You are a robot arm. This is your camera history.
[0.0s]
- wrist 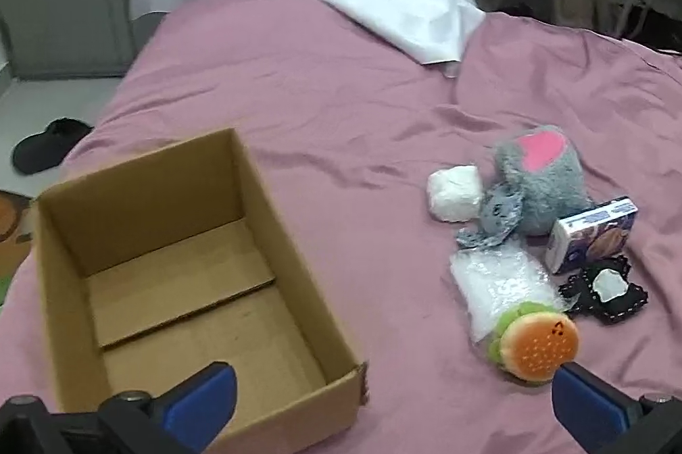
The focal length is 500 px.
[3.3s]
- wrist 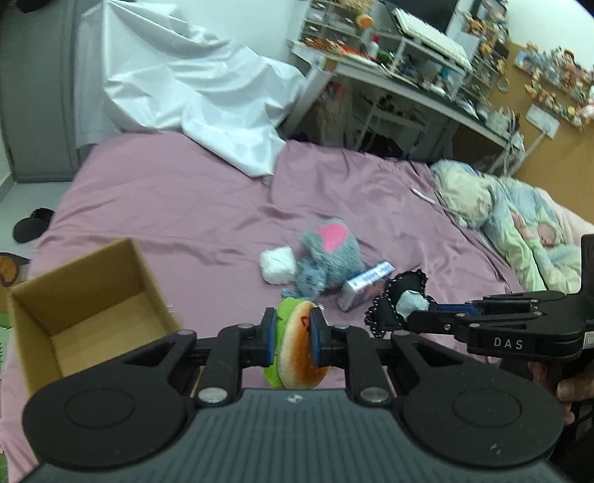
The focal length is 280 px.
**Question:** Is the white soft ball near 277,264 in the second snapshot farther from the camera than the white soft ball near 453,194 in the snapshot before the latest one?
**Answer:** Nope

